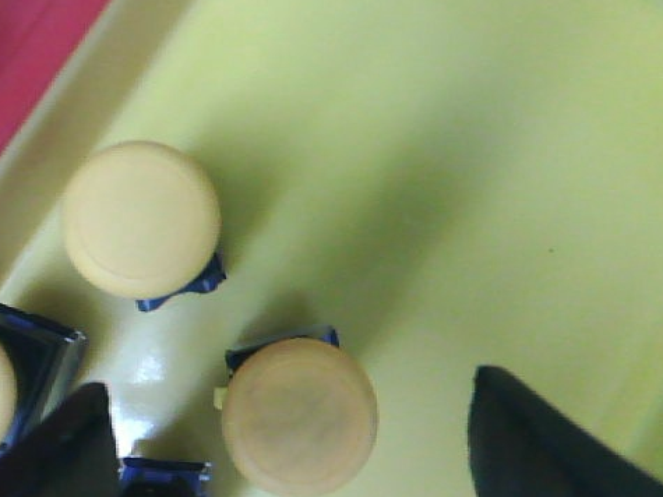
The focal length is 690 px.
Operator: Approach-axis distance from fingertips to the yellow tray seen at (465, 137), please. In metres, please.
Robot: Something like 0.152 metres.
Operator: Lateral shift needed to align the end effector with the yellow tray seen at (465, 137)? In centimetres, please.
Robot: Probably 6.2 centimetres right.
